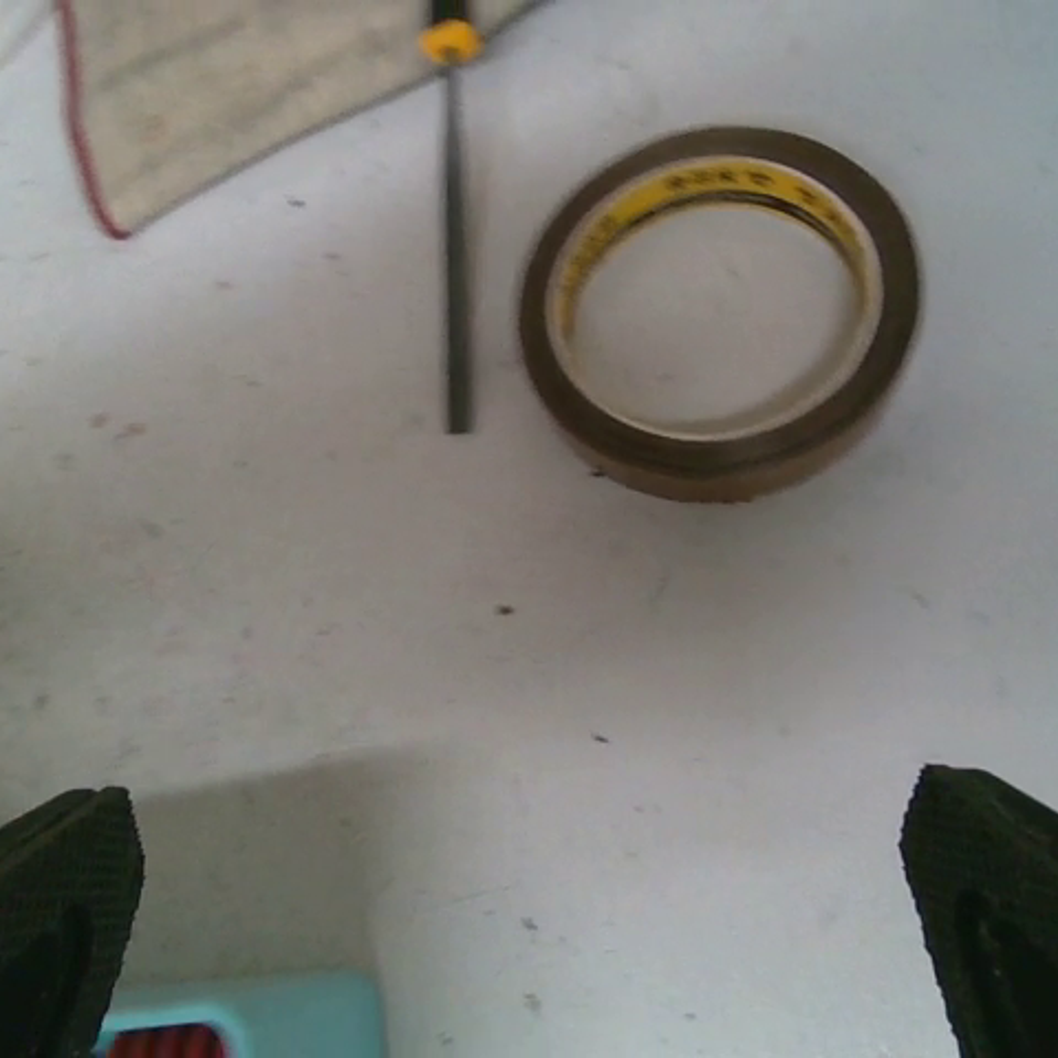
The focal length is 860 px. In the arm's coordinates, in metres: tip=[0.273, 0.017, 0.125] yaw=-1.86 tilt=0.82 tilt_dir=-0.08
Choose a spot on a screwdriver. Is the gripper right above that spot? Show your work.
Screwdriver: at (450, 38)
Going straight down, the gripper lands at: (620, 819)
Offset right in the image ≈ -0.036 m
Offset up in the image ≈ 0.216 m
Image right, in the arm's axes = (cos(yaw), sin(yaw)) = (cos(-1.86), sin(-1.86)) = (-0.285, -0.958)
Image up, in the arm's axes = (-sin(yaw), cos(yaw)) = (0.958, -0.285)
Move = offset right × image right + offset up × image up = -0.036 × (-0.285, -0.958) + 0.216 × (0.958, -0.285) = (0.217, -0.027) m
Target = tip + move = (0.273, 0.017) + (0.217, -0.027) = (0.490, -0.010) m
Distance to move = √(0.217² + (-0.027)²) = 0.219 m
Lined up (within 0.02 m)? 0.219 ≥ 0.02, so no
